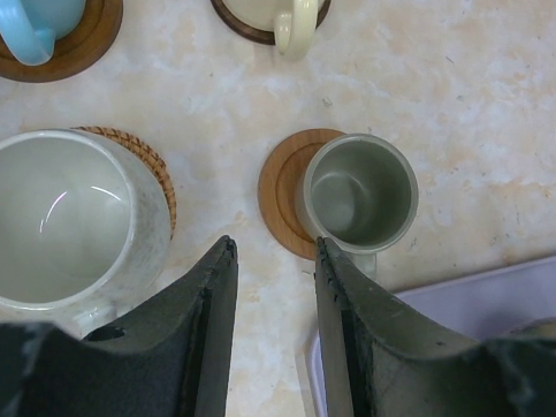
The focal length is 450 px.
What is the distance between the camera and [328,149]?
0.811 ft

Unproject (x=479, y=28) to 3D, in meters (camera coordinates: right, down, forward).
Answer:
(0.157, -0.141, 0.345)

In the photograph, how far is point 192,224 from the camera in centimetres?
28.9

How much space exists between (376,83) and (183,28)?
14.3 cm

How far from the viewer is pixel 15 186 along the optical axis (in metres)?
0.219

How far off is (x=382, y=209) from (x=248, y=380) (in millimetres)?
135

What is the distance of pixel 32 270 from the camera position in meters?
0.232

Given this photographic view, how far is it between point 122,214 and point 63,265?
0.043 metres

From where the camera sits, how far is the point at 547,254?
1.074 ft

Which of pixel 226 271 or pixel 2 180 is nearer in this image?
pixel 226 271

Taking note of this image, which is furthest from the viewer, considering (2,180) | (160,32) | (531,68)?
(531,68)

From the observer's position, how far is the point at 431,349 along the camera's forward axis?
40mm

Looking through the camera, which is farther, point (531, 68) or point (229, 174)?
point (531, 68)

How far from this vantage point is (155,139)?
0.292m

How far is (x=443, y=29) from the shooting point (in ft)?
1.114

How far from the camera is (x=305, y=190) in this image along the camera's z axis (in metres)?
0.243

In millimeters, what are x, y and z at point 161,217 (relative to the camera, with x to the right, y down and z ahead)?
(-58, 4, 222)

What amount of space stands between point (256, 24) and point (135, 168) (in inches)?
5.94

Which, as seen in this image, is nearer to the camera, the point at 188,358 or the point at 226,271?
the point at 188,358

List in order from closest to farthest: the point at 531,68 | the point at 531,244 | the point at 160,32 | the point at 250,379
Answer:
the point at 250,379, the point at 160,32, the point at 531,244, the point at 531,68

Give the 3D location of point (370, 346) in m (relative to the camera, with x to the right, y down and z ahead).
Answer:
(0.014, 0.021, 0.068)

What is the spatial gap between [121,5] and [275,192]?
6.48 inches

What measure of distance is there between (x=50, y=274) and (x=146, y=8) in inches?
7.36
